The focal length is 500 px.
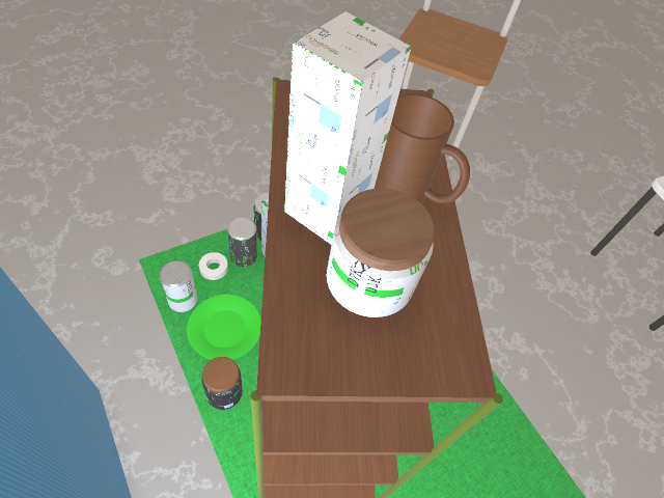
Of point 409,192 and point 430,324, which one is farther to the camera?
point 409,192

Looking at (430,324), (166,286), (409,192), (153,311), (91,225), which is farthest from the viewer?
(91,225)

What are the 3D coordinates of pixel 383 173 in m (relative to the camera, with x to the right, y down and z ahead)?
(0.054, -0.079, 0.519)

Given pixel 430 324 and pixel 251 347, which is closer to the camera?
pixel 430 324

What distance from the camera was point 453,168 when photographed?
2.41 meters

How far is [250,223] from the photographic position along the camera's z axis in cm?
115.4

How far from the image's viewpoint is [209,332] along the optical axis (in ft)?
3.66

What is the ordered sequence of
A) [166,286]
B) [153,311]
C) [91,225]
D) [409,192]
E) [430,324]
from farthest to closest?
[91,225], [153,311], [166,286], [409,192], [430,324]

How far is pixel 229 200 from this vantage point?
214.8 cm

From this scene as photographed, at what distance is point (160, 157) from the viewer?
7.377ft

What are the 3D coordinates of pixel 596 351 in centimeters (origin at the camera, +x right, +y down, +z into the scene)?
(102.0, 39.5, 191.8)

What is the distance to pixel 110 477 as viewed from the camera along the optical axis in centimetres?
128.8

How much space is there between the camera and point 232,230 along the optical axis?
113.7cm

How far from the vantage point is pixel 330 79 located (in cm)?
37.5

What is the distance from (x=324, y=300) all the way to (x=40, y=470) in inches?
25.01

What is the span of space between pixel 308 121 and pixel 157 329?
1.53 meters

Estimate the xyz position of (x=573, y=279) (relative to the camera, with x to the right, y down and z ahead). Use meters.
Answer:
(1.022, 0.130, 2.105)

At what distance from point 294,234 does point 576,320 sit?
5.935 feet

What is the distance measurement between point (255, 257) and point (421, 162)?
794 millimetres

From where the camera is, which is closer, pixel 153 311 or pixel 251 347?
pixel 251 347

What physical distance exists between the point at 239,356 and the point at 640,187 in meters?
2.30

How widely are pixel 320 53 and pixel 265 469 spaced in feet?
2.08

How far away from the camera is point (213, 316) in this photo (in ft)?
3.73
